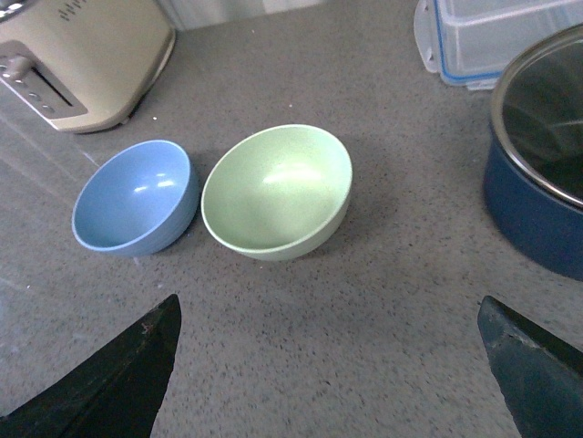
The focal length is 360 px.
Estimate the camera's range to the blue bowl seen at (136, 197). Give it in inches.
15.8 inches
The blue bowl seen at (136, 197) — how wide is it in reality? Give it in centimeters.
12.2 centimeters
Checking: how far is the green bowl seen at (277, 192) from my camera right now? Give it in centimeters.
35.4 centimeters
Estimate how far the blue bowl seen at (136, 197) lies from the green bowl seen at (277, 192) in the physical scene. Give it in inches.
6.6 inches
